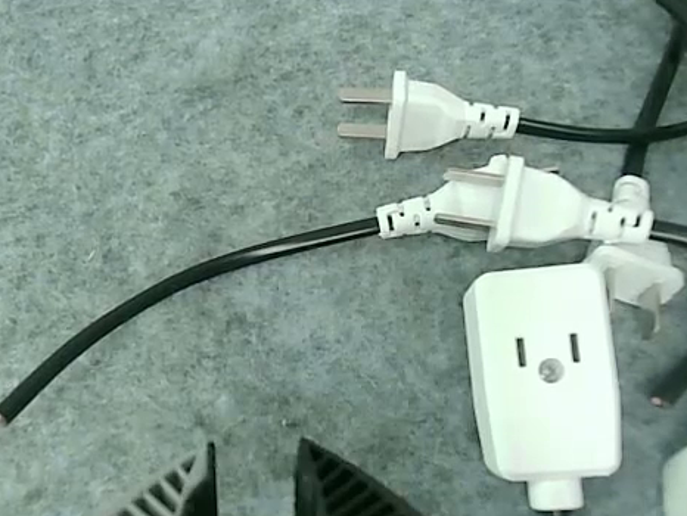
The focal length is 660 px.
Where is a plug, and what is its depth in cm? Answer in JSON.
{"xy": [429, 117], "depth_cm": 19.8}
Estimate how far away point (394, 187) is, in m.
0.21
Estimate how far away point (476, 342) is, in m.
0.16
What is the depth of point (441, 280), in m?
0.19
